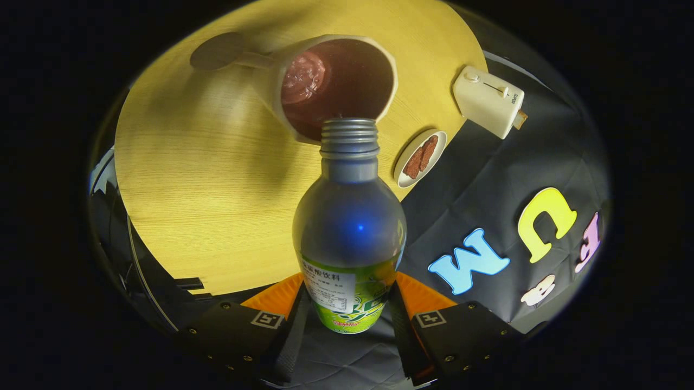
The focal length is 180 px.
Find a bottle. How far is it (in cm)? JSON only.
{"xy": [350, 226], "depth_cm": 7.5}
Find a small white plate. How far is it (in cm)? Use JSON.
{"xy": [418, 141], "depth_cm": 36.4}
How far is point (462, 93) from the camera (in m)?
0.26
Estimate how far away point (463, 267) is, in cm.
61.5
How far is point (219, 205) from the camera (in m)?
0.22
